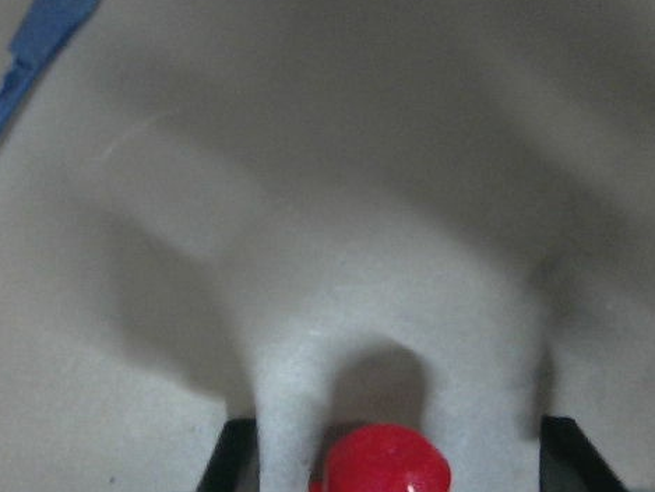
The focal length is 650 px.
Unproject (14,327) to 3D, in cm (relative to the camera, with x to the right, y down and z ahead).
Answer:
(-6.7, 1.7, 14.2)

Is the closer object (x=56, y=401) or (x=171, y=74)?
(x=171, y=74)

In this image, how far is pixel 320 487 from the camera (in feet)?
0.50

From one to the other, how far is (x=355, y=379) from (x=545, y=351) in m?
0.04

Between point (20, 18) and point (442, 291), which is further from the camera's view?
point (442, 291)

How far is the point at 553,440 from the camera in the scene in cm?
14.3

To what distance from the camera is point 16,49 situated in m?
0.12

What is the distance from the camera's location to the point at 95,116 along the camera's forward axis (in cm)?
12.9

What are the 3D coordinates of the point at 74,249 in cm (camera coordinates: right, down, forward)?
(-5.3, 0.1, 13.7)

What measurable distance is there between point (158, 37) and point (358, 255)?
0.196 feet

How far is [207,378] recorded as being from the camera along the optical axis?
5.80 inches

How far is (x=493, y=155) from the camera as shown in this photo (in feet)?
0.44

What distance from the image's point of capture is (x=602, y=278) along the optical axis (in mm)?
143

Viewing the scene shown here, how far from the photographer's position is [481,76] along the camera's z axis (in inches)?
5.05

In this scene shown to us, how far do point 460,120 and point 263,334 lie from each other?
63mm

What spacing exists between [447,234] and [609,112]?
0.04 meters

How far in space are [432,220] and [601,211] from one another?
37mm

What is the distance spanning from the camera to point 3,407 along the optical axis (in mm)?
148

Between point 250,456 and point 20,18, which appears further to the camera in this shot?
point 250,456

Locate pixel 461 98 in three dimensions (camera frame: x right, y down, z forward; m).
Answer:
(0.027, -0.030, 0.130)

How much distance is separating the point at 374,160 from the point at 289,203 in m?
0.02
